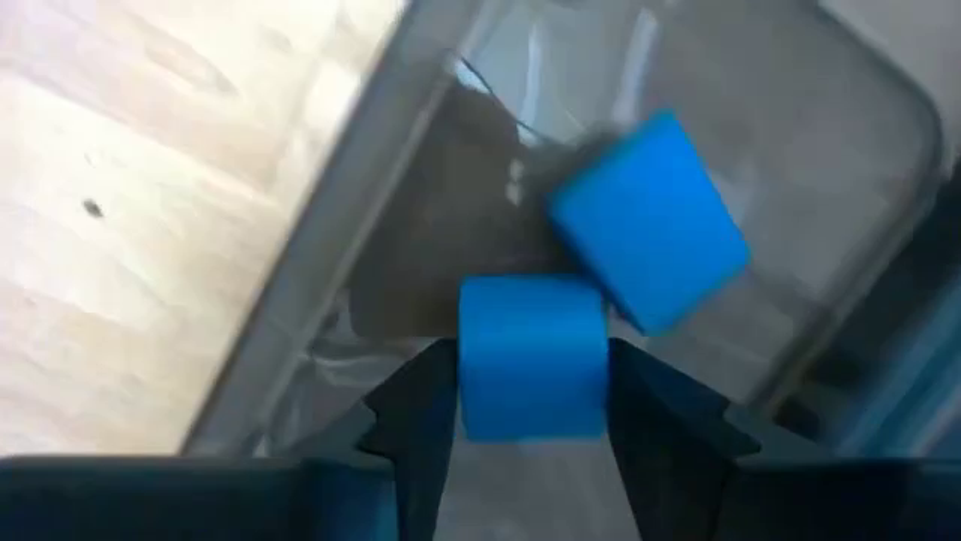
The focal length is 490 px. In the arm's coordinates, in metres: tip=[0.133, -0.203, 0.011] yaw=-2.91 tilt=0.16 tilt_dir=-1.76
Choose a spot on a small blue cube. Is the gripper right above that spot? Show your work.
Small blue cube: pixel (529, 356)
Going straight down, the gripper lands at: (531, 357)
Offset right in the picture: about -0.003 m
Offset up in the picture: about 0.005 m
Picture right, in the arm's axes = (cos(yaw), sin(yaw)) = (cos(-2.91), sin(-2.91)) = (-0.973, -0.230)
Picture up, in the arm's axes = (-sin(yaw), cos(yaw)) = (0.230, -0.973)
Move = offset right * picture right + offset up * picture up = -0.003 * (-0.973, -0.230) + 0.005 * (0.230, -0.973) = (0.004, -0.004) m
Target = tip + move = (0.133, -0.203) + (0.004, -0.004) = (0.137, -0.207) m
Length of the move = sqrt(0.004^2 + (-0.004)^2) = 0.006 m
Lined up (within 0.02 m)? 0.006 < 0.02, so yes
